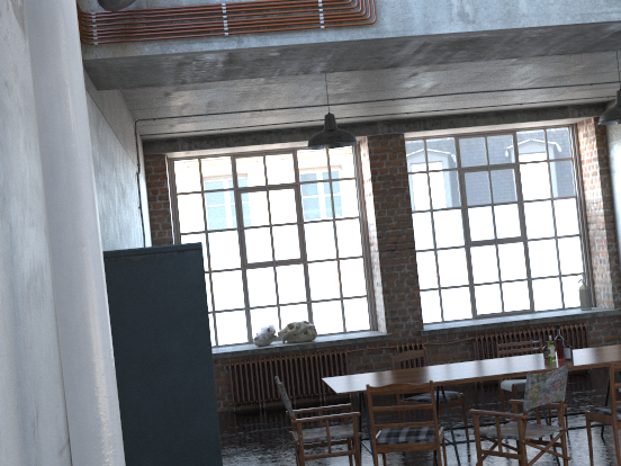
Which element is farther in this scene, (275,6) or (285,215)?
(285,215)

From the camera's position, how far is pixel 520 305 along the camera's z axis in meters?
15.5

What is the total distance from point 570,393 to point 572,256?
3303mm

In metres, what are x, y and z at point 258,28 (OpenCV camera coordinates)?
(-0.31, -1.22, 5.91)

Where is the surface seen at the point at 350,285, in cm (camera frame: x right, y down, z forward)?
(61, 79, 1517)

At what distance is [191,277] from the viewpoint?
5.31m

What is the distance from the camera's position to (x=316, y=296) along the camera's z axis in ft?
49.6

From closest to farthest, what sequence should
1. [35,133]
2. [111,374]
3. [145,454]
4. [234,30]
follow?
[111,374]
[35,133]
[145,454]
[234,30]

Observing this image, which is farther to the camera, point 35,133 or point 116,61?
point 116,61

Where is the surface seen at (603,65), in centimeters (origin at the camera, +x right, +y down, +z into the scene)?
(328, -187, 1115)

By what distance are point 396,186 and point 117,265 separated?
31.3 feet

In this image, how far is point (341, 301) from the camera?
15.1 meters

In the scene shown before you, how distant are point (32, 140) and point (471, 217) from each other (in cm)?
1228

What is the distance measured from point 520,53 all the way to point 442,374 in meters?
3.51

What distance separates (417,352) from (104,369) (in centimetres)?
819

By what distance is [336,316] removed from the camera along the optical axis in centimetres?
1514

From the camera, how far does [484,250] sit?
1543 cm

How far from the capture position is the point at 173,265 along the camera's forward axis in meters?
5.30

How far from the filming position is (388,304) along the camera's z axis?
1444 centimetres

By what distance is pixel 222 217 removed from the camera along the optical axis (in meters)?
15.0

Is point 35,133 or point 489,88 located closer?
point 35,133

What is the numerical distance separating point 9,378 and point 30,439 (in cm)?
34

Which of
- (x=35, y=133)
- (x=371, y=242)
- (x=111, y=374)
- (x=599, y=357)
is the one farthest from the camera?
(x=371, y=242)
